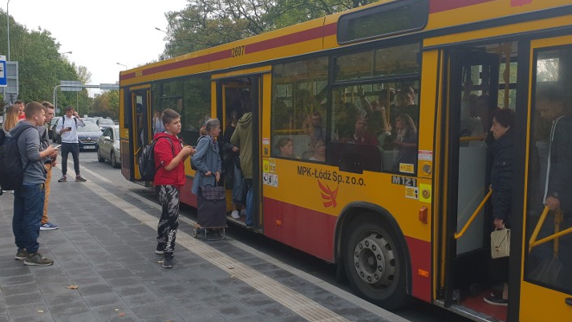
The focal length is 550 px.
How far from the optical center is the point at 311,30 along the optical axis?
626 cm

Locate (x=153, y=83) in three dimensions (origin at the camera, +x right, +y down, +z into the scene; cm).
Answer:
(-274, -161, 1124)

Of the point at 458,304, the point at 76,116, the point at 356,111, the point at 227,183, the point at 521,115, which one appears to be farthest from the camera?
the point at 76,116

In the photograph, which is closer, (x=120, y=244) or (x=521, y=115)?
(x=521, y=115)

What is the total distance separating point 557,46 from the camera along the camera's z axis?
3.71 metres

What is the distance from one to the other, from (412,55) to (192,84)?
5.41 m

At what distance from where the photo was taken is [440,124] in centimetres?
455

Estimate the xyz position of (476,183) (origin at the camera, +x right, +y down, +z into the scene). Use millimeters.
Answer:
(1660, 197, 4835)

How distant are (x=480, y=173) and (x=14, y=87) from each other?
12702mm

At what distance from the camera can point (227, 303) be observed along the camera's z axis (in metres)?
5.23

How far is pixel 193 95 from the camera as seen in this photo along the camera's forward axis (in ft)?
31.1

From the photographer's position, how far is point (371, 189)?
5270 millimetres

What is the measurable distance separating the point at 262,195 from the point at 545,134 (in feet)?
13.6

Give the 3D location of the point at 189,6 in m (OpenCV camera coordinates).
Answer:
(-7.59, -12.20, 43.03)

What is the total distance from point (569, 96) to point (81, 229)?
7.15 metres

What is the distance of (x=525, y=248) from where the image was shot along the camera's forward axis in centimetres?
391

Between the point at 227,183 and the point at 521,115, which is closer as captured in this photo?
the point at 521,115

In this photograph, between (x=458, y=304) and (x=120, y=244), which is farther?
(x=120, y=244)

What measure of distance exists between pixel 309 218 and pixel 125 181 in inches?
383

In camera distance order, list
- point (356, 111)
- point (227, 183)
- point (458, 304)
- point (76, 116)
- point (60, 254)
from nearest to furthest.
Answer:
point (458, 304), point (356, 111), point (60, 254), point (227, 183), point (76, 116)

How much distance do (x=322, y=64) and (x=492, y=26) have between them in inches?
87.4

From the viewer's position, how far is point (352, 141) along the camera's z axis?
555cm

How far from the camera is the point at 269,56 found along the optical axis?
7.03 metres
